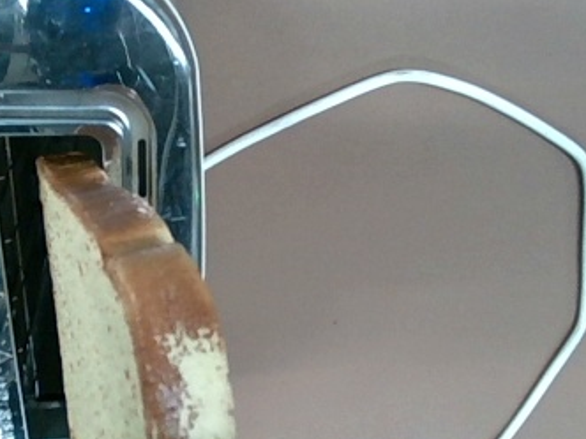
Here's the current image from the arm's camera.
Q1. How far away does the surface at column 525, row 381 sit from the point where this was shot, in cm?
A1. Its depth is about 55.9 centimeters.

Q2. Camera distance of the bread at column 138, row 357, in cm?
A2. Roughly 13.7 centimeters.

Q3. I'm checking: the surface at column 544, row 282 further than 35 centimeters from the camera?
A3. yep

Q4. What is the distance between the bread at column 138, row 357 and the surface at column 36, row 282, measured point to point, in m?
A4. ~0.129 meters

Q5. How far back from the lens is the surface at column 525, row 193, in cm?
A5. I'd estimate 47.8 centimeters.

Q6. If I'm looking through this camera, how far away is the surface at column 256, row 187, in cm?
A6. Approximately 43.3 centimeters.

